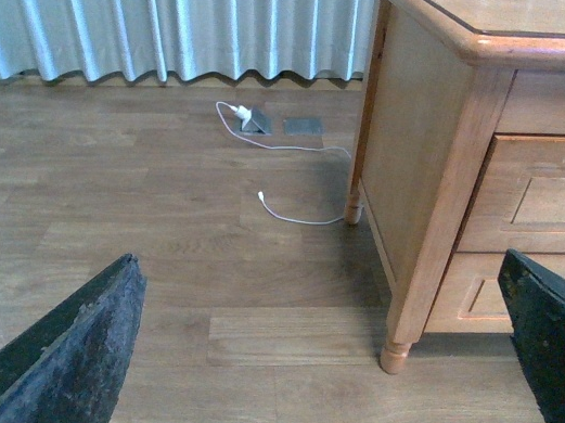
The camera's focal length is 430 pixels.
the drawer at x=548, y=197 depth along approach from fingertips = 31 cm
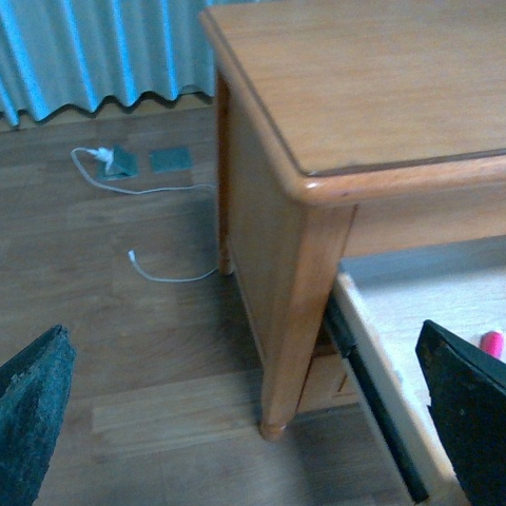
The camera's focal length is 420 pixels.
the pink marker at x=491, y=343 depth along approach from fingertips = 23 cm
